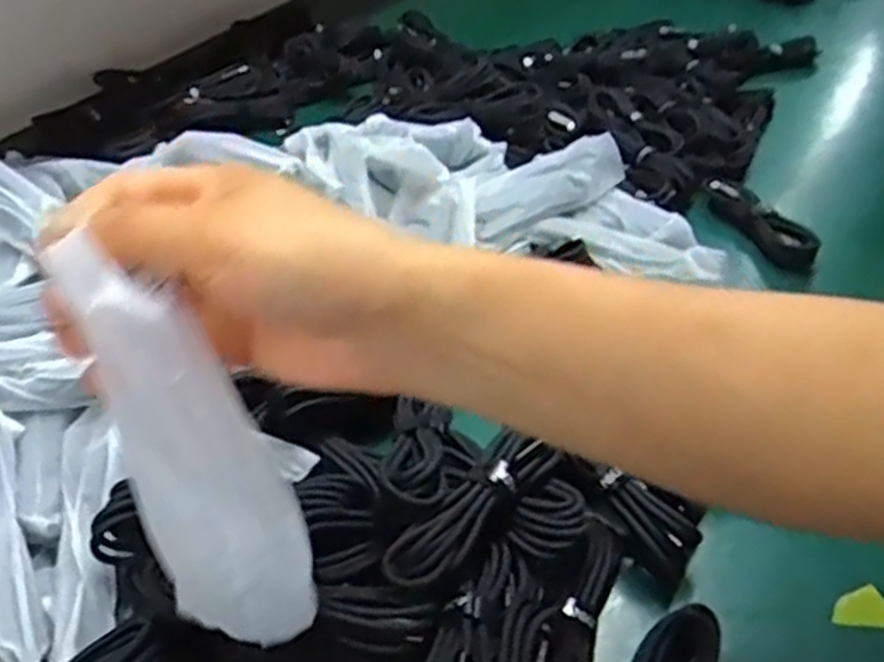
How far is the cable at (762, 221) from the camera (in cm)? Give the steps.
Edges: (703, 187), (814, 261)
Actual size ≈ 9.9 cm
Apparent size = √((814 − 703)² + (261 − 187)²) = 133 px
Focal length ≈ 830 px
Distance from the camera = focal length × actual size ÷ apparent size = 830 × 9.9 ÷ 133 = 61.8 cm
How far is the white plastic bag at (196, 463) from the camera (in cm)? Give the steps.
Edges: (86, 232), (261, 646)
Actual size ≈ 14.9 cm
Apparent size = √((261 − 86)² + (646 − 232)²) = 449 px
Distance from the camera = focal length × actual size ÷ apparent size = 830 × 14.9 ÷ 449 = 27.5 cm
